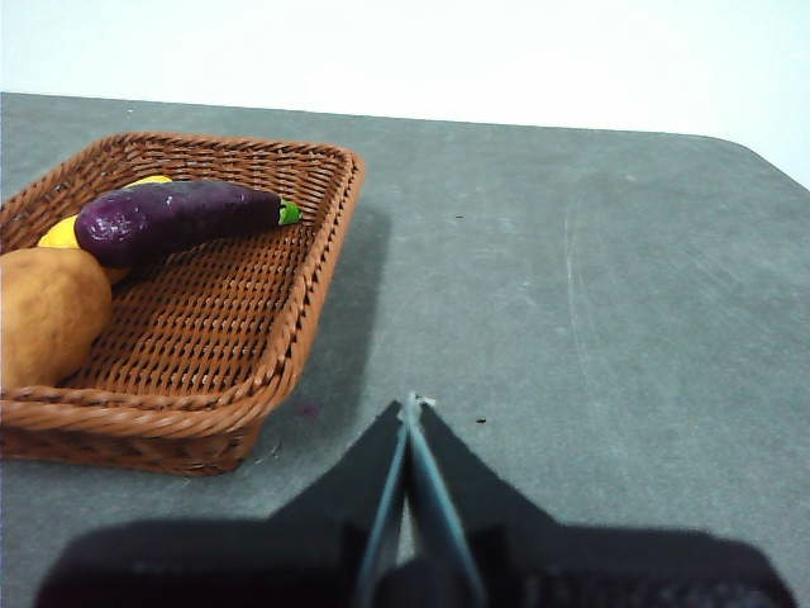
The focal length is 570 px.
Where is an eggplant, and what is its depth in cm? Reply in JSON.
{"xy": [136, 224], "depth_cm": 28.3}
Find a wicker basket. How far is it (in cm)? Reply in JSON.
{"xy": [200, 351], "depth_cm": 28.9}
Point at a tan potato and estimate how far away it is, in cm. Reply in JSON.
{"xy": [57, 294], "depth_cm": 24.2}
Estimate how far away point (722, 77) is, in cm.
65.7
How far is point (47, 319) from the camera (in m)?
0.23
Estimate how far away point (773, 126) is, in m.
0.69
